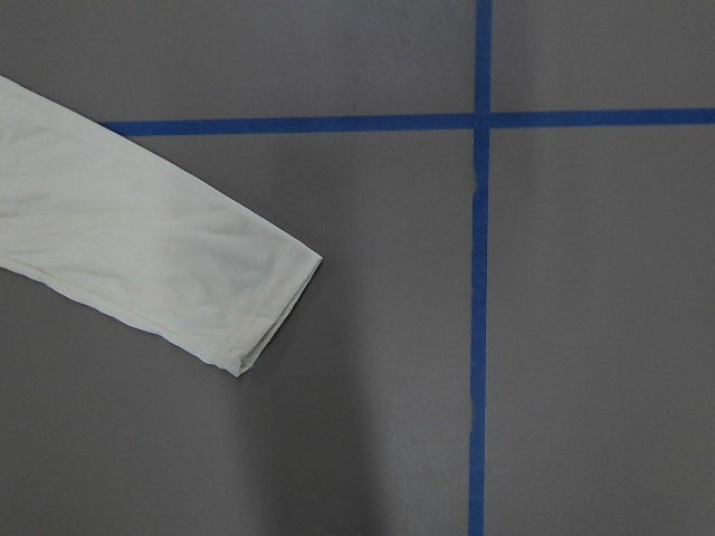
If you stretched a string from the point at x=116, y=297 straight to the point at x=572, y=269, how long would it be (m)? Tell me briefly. About 0.305 m.
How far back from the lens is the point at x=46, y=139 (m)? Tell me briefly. Roughly 0.354 m.
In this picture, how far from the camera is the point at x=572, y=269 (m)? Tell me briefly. About 0.334 m from the camera.
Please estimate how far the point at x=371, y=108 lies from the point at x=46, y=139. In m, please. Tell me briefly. approx 0.224 m
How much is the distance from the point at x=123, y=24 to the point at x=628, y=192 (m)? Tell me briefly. Looks like 0.350 m.
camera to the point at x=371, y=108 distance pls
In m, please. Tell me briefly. Looks like 0.336 m.
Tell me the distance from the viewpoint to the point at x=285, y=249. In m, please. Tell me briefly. Depth: 0.343 m.
